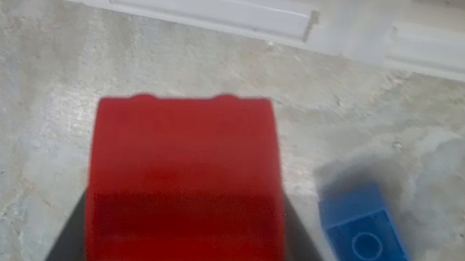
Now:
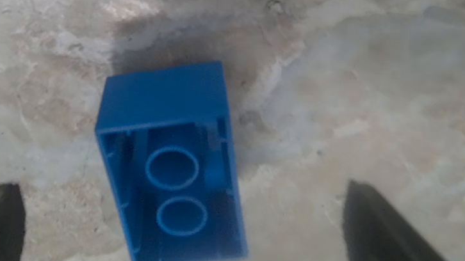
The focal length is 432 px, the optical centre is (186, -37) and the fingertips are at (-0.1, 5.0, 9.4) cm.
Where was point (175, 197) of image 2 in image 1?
out of view
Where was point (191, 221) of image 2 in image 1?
out of view
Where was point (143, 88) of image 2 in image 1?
[339, 203]
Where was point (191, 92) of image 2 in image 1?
[365, 202]
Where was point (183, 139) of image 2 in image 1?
[368, 227]
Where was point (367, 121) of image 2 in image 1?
out of view
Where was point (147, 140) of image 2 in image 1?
[349, 229]
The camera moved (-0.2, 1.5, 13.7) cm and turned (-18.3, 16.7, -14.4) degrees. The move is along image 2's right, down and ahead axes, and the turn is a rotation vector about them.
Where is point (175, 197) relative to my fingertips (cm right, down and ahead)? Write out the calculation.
Same point in image 1: out of view, so can't triangulate
Depth by eye ~ 10.9 cm
Right of the camera ~ -0.3 cm
Down from the camera ~ 5.6 cm
From the fingertips = (right, down, depth) - fingertips = (-0.3, 5.6, 10.9) - (-0.1, 5.0, 9.4) = (-0.2, 0.6, 1.5) cm
Between the fingers? maybe
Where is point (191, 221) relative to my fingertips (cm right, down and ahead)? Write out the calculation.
Same point in image 1: out of view, so can't triangulate
Depth by eye ~ 11.4 cm
Right of the camera ~ 0.1 cm
Down from the camera ~ 6.4 cm
From the fingertips = (right, down, depth) - fingertips = (0.1, 6.4, 11.4) - (-0.1, 5.0, 9.4) = (0.2, 1.4, 2.0) cm
Between the fingers? no
